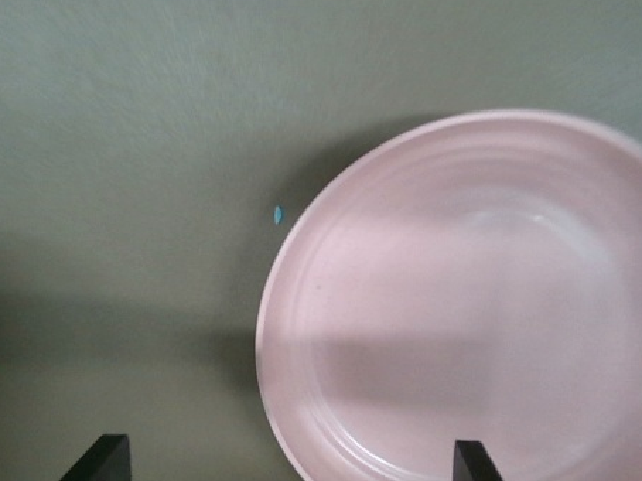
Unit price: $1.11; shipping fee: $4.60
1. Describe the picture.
A round pale pink dish sits on a plain grey-green surface with a tiny blue speck beside it, and two dark gripper tips show at the bottom edge.
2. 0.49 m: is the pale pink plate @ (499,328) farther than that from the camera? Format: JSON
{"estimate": false}
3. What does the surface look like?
It is a plain, smooth, grey-green surface with some soft shadows across it.
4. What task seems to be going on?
The gripper is open above the surface, but the exact task isn't clear from this photo.
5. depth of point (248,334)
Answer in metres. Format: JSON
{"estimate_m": 0.258}
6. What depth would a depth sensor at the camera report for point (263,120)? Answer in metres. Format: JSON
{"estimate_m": 0.237}
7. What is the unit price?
$1.11
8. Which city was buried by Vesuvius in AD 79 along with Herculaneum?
Pompeii
